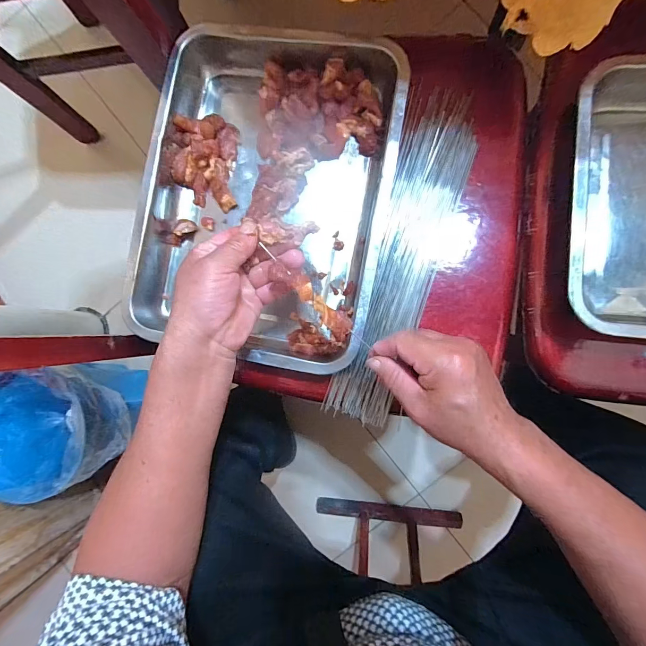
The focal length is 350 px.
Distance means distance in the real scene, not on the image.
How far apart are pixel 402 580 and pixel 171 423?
0.76 metres

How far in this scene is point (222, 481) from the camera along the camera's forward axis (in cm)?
37.1

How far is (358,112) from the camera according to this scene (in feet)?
1.31

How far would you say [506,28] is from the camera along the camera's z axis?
0.33 metres

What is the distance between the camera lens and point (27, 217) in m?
0.95

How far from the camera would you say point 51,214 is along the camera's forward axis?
944mm

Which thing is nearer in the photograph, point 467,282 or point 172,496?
point 172,496

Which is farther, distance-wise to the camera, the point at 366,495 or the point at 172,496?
the point at 366,495

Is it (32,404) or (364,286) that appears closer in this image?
(364,286)

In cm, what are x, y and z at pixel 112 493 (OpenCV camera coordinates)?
(-16.6, 13.5, 27.5)

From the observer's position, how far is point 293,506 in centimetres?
80.0

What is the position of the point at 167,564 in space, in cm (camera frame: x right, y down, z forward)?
(-12.4, 19.3, 27.8)

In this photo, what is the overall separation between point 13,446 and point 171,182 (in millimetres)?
606

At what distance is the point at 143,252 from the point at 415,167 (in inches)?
12.35

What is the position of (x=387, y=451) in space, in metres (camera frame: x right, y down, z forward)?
(0.146, 0.291, 0.793)

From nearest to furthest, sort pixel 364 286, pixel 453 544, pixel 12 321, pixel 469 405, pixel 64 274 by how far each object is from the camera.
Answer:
pixel 469 405 < pixel 364 286 < pixel 12 321 < pixel 453 544 < pixel 64 274

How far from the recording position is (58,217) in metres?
0.94

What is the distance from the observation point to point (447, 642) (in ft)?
1.09

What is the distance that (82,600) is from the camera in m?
0.25

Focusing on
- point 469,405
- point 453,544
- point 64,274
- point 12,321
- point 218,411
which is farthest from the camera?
point 64,274

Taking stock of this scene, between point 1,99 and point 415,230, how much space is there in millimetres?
1203

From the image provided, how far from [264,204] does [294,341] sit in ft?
0.51

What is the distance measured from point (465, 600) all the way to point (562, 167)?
48.1 centimetres
